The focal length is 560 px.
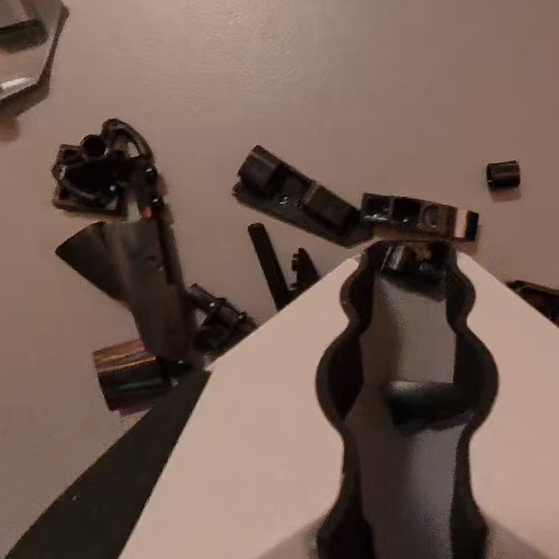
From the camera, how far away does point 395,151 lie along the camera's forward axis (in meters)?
0.158

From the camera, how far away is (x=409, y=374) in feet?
0.514

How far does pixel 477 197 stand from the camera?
15.4 cm

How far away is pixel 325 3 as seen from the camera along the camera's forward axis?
0.161 meters

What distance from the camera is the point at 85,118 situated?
0.171 metres

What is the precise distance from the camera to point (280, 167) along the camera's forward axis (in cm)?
15.8

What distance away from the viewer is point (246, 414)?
87mm

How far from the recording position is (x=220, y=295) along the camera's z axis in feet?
0.543

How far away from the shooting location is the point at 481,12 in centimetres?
15.4
